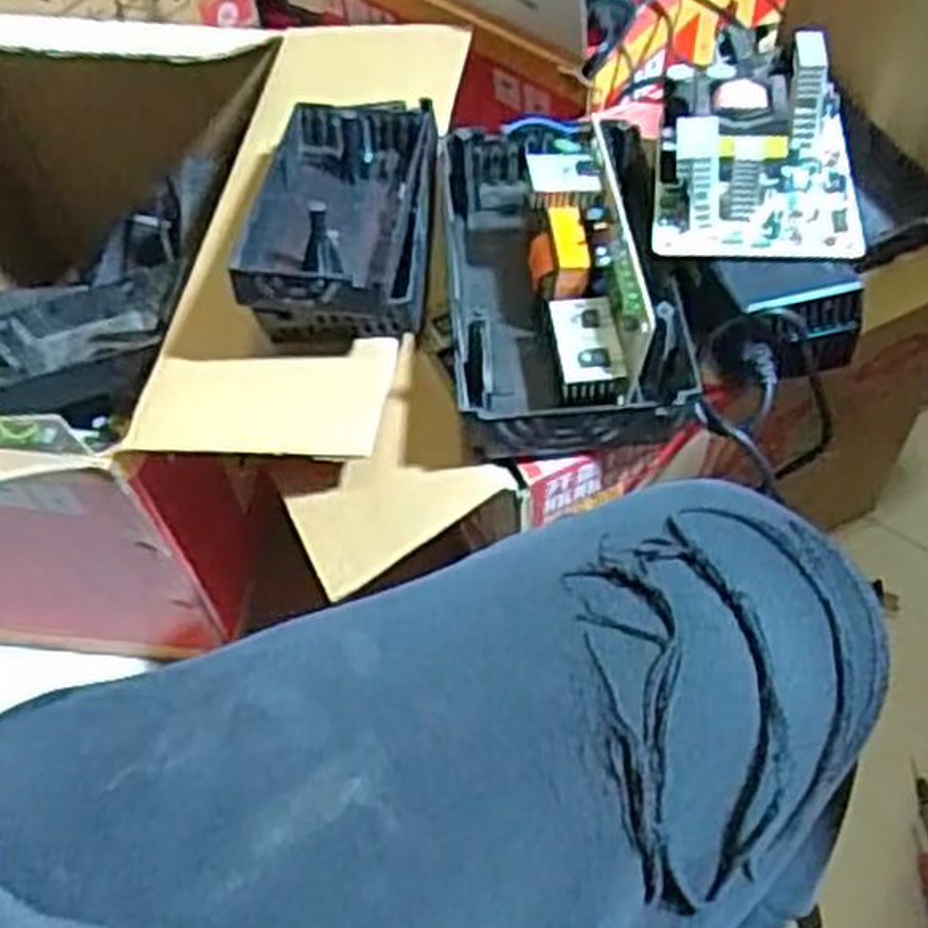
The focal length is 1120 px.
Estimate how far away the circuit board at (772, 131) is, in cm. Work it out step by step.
Opposite edges: (743, 29), (743, 259)
Real size ≈ 13.3 cm
Size in the image = 259 - 29 = 230 px
Depth = focal length · real size / size in the image = 1120 · 13.3 / 230 = 64.8 cm
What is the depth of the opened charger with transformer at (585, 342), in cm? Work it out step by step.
Opposite edges: (548, 118), (548, 460)
Real size ≈ 19.5 cm
Size in the image = 460 - 118 = 342 px
Depth = focal length · real size / size in the image = 1120 · 19.5 / 342 = 63.9 cm
